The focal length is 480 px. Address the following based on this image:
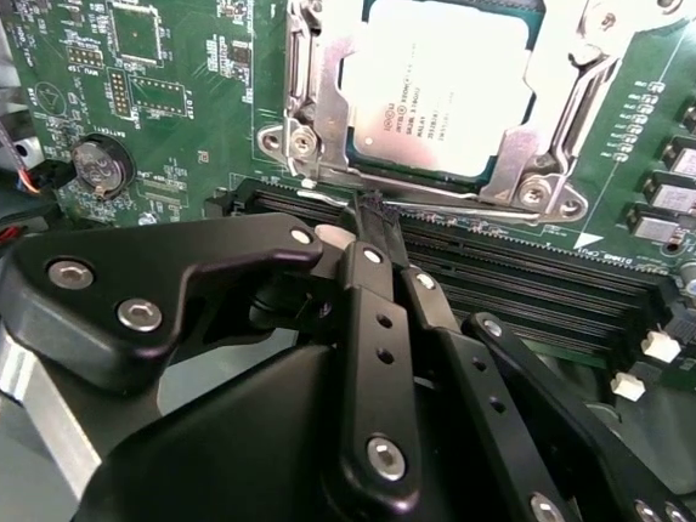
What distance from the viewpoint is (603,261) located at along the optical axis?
0.153m

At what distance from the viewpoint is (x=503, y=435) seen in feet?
0.267

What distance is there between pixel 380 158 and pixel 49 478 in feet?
0.430

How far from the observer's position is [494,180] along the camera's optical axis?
0.450ft

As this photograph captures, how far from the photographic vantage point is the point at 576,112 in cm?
12.3

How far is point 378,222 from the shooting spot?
14.2cm

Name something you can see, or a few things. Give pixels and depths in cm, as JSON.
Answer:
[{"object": "cpu cover", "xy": [571, 71], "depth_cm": 11.7}]

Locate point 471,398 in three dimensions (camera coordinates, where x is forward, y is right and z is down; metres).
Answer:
(0.088, 0.022, 0.025)

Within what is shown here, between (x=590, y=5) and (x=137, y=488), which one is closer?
(x=137, y=488)

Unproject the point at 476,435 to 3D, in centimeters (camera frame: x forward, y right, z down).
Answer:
(8.1, 2.1, 2.9)

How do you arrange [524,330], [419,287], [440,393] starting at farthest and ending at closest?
[524,330] > [419,287] > [440,393]

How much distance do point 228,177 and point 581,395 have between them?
0.148 metres

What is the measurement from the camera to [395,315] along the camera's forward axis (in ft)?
0.332

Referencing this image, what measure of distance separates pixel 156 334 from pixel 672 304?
142mm

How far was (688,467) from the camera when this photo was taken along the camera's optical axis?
15.8 cm

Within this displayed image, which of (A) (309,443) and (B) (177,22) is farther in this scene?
(B) (177,22)

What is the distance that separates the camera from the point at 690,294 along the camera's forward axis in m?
0.145

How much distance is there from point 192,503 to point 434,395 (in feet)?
0.180
